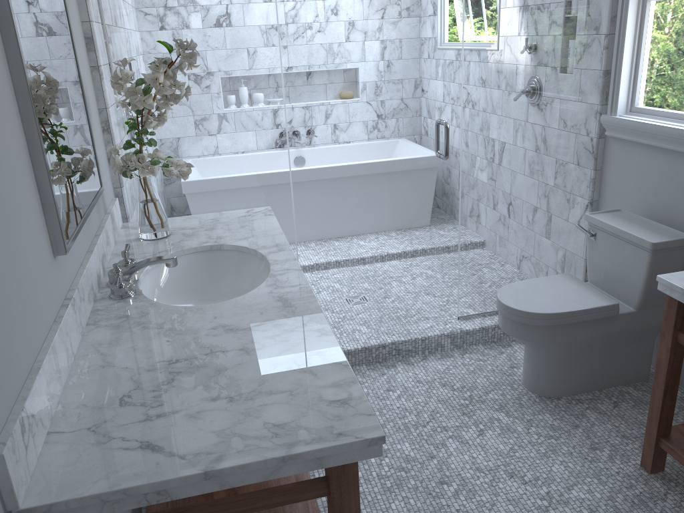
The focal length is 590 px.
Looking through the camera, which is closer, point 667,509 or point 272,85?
point 667,509

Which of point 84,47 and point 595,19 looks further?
point 595,19

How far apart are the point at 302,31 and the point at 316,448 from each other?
6.19 metres

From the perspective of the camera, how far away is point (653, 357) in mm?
2822

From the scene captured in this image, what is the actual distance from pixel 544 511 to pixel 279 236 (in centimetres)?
134

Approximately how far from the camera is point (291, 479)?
2.00 m

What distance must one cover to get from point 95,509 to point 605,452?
195 centimetres

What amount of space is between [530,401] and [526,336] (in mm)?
340

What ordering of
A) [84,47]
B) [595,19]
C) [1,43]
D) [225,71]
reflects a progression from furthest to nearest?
[225,71] → [595,19] → [84,47] → [1,43]

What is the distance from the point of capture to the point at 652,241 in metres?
2.35

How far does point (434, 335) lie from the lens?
3.02 meters

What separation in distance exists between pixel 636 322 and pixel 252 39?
5.28 meters

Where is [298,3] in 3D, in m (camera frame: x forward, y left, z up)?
(6.59, 0.49, 2.82)

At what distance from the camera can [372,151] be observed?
6499 mm

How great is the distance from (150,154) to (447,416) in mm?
1610

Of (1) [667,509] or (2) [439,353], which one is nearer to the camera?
(1) [667,509]

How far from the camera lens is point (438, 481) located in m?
2.19

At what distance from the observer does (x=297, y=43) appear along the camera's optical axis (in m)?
6.52

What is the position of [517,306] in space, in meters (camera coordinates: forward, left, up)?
(2.48, -0.73, -0.21)

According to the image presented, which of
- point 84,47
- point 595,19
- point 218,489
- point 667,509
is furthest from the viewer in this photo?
point 595,19

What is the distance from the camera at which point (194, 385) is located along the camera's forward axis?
1272mm

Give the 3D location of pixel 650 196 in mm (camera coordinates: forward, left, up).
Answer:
(2705, -1407, 273)

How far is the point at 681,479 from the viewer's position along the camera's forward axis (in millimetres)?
2130
